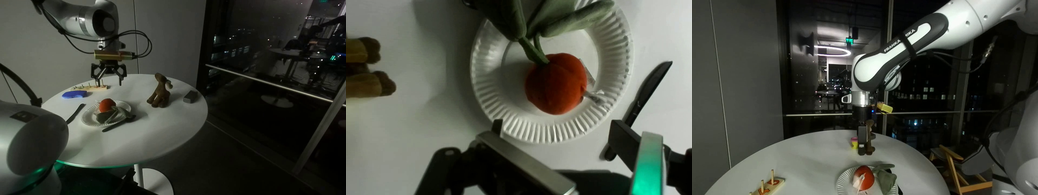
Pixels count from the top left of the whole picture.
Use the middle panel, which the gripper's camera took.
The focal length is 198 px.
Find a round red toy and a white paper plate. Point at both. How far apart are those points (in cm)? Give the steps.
Round red toy: pixel (557, 83), depth: about 21.6 cm
White paper plate: pixel (540, 132), depth: about 30.8 cm
Gap across the image: about 7.0 cm
Depth gap = 30.8 - 21.6 = 9.2 cm
Distance = sqrt(gap across the image^2 + depth gap^2) = sqrt(7.0^2 + 9.2^2) = 11.6 cm
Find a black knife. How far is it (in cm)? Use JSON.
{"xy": [646, 92], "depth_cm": 30.9}
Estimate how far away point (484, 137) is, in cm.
12.2
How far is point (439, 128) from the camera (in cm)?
29.8
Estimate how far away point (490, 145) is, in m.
0.112
